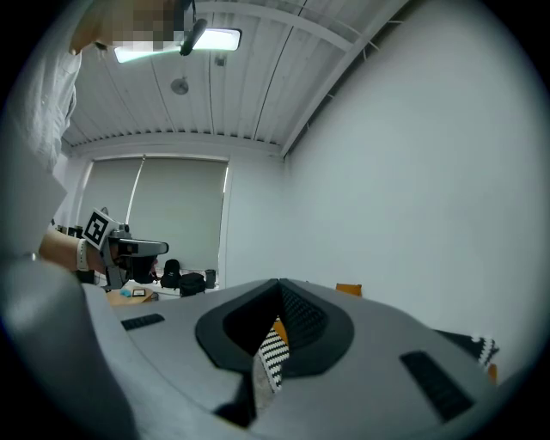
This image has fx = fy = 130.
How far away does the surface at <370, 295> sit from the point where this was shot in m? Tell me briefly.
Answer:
Approximately 0.67 m.
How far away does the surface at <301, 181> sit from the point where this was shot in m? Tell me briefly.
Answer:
Approximately 1.82 m.
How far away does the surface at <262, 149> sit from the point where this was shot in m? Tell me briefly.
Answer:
Approximately 2.33 m.
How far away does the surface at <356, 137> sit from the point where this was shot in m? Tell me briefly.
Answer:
Approximately 0.90 m.
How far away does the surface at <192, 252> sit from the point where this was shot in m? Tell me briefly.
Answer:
Approximately 1.71 m.
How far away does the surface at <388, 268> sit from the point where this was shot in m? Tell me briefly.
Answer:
Approximately 0.60 m.
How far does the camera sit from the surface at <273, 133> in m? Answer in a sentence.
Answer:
The depth is 2.11 m.
